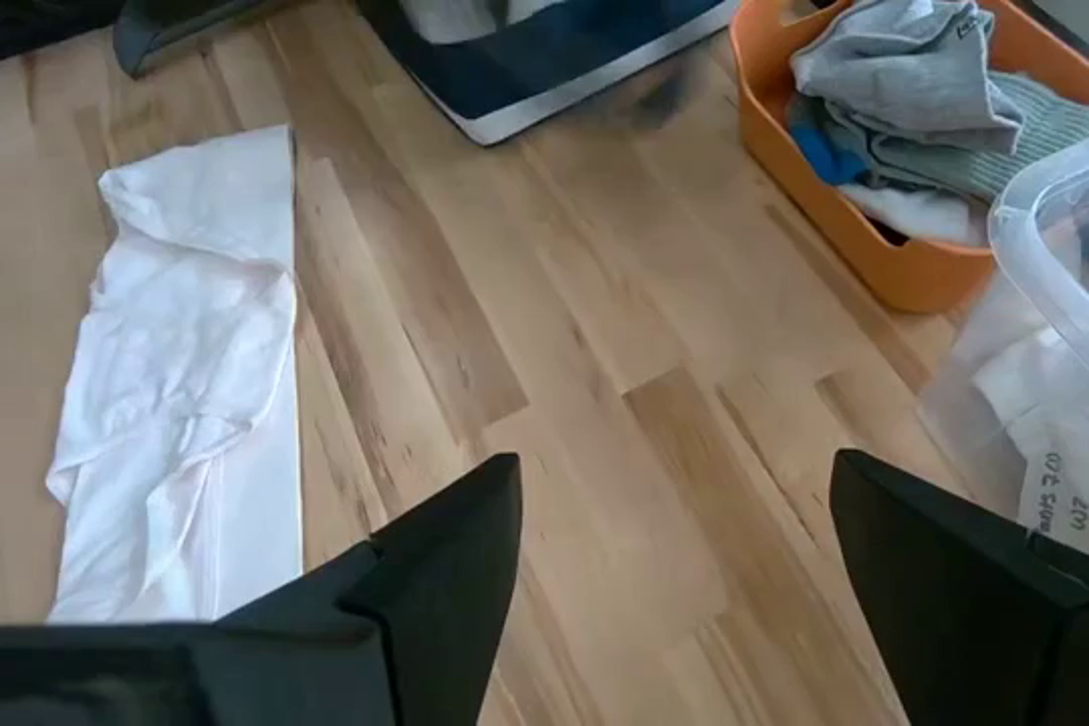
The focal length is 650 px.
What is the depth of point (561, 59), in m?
0.387
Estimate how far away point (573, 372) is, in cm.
35.7
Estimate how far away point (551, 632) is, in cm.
29.8
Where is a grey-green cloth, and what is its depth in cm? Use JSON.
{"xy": [920, 164], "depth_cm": 33.6}
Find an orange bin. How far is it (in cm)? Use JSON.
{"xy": [920, 273], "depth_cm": 32.7}
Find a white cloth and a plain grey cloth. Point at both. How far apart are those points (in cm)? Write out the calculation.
White cloth: at (176, 460), depth ≈ 33.6 cm
Plain grey cloth: at (892, 67), depth ≈ 31.5 cm
Difference across the image ≈ 41.2 cm
Depth difference = 33.6 - 31.5 = 2.1 cm
Total distance = sqrt(difference across the image^2 + depth difference^2) = sqrt(41.2^2 + 2.1^2) = 41.3 cm
